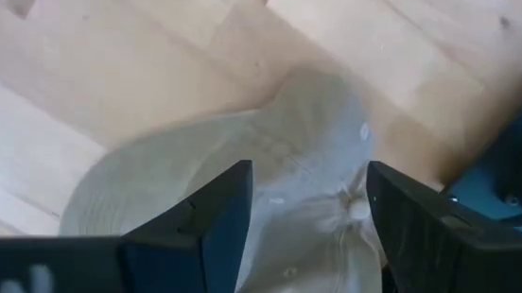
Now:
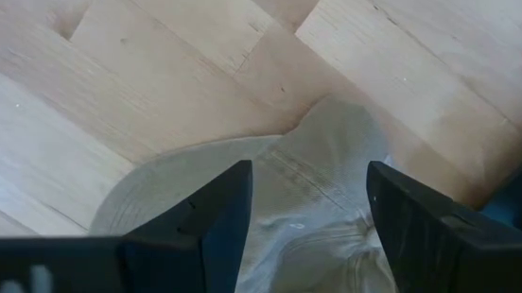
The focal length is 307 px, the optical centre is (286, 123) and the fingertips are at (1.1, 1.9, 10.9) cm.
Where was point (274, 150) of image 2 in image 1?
[250, 126]
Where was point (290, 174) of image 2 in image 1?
[265, 147]
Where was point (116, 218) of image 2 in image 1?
[90, 205]
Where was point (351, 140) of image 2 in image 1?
[328, 112]
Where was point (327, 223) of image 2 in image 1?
[308, 197]
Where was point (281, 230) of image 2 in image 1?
[260, 205]
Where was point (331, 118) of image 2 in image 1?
[309, 91]
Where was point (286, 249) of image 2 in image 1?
[266, 225]
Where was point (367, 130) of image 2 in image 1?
[345, 102]
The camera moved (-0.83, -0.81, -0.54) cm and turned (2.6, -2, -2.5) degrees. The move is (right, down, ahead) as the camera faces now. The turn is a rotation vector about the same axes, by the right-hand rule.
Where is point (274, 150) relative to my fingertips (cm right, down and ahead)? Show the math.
In image 1: (250, 126)
Lens distortion: small
Without the rotation = (250, 126) rotated by (-2.6, 2, 2.5) degrees = (260, 139)
Shift in x = 260 − 274 = -14 px
Pixels from centre = 260 − 286 = -26 px
Depth = (focal length × move right − pixels from centre × move ahead) ÷ shift = (307 × (-0.83) − (-26) × (-0.54)) ÷ (-14) = (-254.81 − 14.04) ÷ (-14) = -268.85 ÷ (-14) = 19.2 cm
Right of the camera = (x − centre x) × depth ÷ focal length = (274 − 286) × 19.2 ÷ 307 = -0.8 cm
Down from the camera = (y − centre y) × depth ÷ focal length = (150 − 123) × 19.2 ÷ 307 = 1.7 cm
From the fingertips = (right, down, depth) − fingertips = (-0.8, 1.7, 19.2) − (1.1, 1.9, 10.9) = (-1.9, -0.2, 8.3) cm
Between the fingers? no
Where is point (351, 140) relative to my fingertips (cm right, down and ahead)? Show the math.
In image 1: (328, 112)
Lens distortion: small
Without the rotation = (328, 112) rotated by (-2.6, 2, 2.5) degrees = (339, 128)
Shift in x = 339 − 351 = -12 px
Pixels from centre = 339 − 286 = 53 px
Depth = (focal length × move right − pixels from centre × move ahead) ÷ shift = (307 × (-0.83) − 53 × (-0.54)) ÷ (-12) = (-254.81 − (-28.62)) ÷ (-12) = -226.19 ÷ (-12) = 18.8 cm
Right of the camera = (x − centre x) × depth ÷ focal length = (351 − 286) × 18.8 ÷ 307 = 4.0 cm
Down from the camera = (y − centre y) × depth ÷ focal length = (140 − 123) × 18.8 ÷ 307 = 1.0 cm
From the fingertips = (right, down, depth) − fingertips = (4.0, 1.0, 18.8) − (1.1, 1.9, 10.9) = (2.9, -0.9, 7.9) cm
Between the fingers? no
